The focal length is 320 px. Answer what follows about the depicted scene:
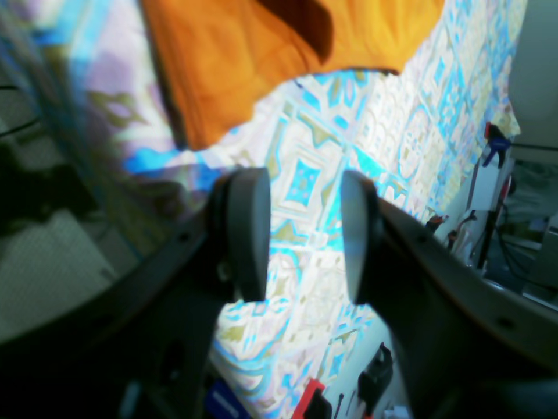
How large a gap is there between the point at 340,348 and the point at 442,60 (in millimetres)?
344

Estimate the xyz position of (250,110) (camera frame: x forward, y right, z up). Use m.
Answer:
(0.139, -0.012, 0.043)

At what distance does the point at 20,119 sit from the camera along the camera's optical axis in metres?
0.704

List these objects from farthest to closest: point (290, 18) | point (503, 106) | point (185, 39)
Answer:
point (503, 106) > point (290, 18) > point (185, 39)

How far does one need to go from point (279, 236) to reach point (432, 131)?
0.291m

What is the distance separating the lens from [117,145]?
124mm

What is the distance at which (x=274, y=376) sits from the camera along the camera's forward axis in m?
0.257

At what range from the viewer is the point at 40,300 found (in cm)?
82.9

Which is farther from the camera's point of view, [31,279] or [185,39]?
[31,279]

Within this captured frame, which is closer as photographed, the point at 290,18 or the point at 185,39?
the point at 185,39

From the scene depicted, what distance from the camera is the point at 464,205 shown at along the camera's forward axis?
68.6cm

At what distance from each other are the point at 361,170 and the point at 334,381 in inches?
10.09

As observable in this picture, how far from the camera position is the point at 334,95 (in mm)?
215

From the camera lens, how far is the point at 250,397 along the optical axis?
0.821ft

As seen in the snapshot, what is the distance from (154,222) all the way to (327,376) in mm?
293

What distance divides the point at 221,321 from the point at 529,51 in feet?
2.674

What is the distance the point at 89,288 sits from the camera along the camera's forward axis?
2.984ft

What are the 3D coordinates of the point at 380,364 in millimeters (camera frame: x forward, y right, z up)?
(486, 159, -241)

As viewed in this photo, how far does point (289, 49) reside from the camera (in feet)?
0.511

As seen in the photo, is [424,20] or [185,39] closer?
[185,39]

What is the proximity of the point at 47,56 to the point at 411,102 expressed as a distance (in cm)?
30.4

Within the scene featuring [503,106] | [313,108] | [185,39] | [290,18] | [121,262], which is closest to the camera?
[185,39]

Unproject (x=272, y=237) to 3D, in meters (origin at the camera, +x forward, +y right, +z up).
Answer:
(0.206, -0.004, -0.018)
